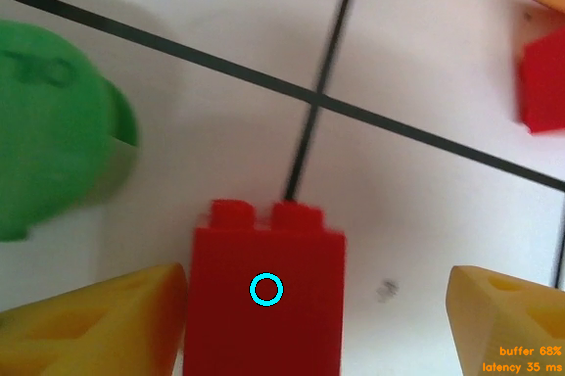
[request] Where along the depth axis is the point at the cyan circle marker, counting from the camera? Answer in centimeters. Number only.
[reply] 8.1
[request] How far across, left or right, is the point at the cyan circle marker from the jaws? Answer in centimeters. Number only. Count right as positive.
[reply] -1.1
